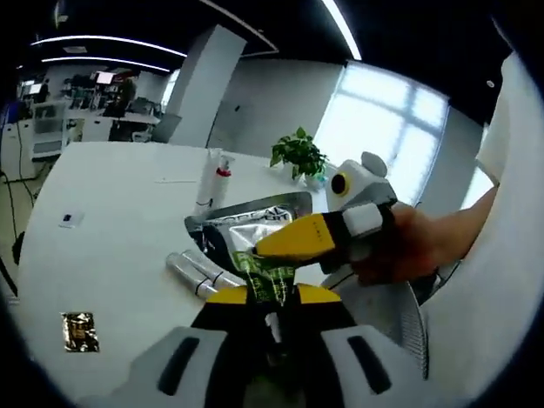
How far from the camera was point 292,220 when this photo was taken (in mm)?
135

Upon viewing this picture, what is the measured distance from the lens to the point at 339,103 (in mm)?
2324

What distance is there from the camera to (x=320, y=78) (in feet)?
7.875

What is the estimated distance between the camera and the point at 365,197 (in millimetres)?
177

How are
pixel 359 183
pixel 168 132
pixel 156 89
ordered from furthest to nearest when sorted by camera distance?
pixel 156 89 → pixel 168 132 → pixel 359 183

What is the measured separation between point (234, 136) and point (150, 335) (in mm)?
3587

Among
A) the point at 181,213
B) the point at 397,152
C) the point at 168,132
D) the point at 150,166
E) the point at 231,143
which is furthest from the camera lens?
the point at 231,143

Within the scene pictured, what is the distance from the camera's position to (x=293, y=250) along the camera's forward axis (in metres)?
0.113

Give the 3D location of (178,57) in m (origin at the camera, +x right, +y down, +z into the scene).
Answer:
(-2.661, -4.129, 3.437)

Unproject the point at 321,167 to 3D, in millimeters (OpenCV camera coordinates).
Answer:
(350, -258, 1247)

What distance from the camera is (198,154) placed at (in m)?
1.066

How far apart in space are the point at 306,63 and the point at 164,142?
8.617 feet

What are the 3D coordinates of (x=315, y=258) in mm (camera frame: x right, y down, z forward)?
(30, 38, 120)

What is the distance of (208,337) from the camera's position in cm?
5.2

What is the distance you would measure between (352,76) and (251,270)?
3.122m

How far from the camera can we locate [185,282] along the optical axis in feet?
0.856

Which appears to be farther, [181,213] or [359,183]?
[181,213]

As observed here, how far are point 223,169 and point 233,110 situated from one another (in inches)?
136.06

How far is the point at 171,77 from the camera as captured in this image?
4013 mm

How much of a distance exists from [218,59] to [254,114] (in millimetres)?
1260

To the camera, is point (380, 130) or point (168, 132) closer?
point (168, 132)

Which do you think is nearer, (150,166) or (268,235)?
(268,235)

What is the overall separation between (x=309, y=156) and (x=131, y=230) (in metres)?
1.077
